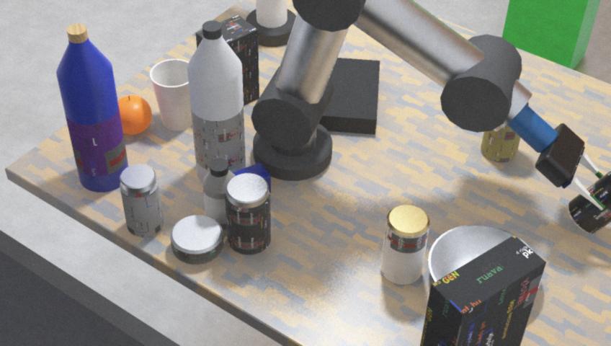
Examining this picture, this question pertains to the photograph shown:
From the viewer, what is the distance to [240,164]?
5.099ft

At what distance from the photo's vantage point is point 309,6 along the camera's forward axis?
4.357 ft

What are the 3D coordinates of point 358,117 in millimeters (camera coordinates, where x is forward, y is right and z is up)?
(1654, 98, 102)

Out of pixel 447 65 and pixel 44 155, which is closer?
pixel 447 65

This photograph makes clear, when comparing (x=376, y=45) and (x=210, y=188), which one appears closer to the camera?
(x=210, y=188)

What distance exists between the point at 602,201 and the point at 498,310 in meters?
0.347

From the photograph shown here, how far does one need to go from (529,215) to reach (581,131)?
262mm

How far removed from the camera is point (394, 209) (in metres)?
1.369

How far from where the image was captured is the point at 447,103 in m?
1.420

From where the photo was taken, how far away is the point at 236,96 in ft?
4.748

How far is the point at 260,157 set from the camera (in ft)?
5.182

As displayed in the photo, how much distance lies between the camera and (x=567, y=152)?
1.429 metres

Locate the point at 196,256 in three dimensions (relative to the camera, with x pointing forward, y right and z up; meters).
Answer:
(1.420, -0.174, -0.132)

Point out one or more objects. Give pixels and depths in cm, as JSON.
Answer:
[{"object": "can", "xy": [404, 244], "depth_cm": 134.7}, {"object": "bottle", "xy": [91, 112], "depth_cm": 143.2}]

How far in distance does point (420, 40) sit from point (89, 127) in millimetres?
549

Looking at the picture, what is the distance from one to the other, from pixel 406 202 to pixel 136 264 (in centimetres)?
95.3

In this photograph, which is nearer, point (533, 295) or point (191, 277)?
point (533, 295)

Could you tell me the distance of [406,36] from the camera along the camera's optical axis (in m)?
1.356
